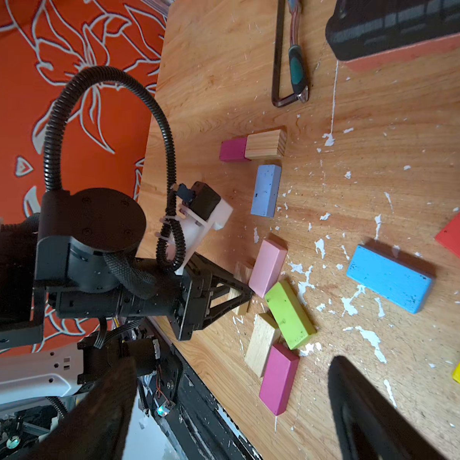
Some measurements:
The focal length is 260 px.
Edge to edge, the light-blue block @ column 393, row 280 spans 0.028 m.
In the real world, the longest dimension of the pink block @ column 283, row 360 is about 0.066 m.
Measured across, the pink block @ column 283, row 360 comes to 0.032 m.
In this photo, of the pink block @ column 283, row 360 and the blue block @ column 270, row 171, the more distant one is the blue block.
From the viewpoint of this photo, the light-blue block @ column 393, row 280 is 0.205 m away.
